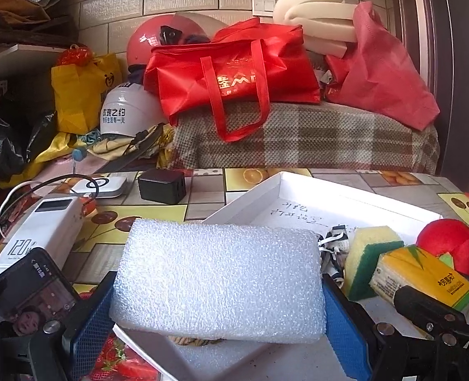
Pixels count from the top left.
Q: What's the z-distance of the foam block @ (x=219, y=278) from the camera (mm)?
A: Roughly 97 millimetres
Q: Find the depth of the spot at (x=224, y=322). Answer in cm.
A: Roughly 9 centimetres
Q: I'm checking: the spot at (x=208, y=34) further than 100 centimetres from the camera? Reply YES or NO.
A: NO
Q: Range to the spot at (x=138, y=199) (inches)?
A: Roughly 15 inches
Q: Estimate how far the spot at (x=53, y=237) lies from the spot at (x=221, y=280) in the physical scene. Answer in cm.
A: Roughly 21 centimetres
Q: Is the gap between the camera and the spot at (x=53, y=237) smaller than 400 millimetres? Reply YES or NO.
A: YES
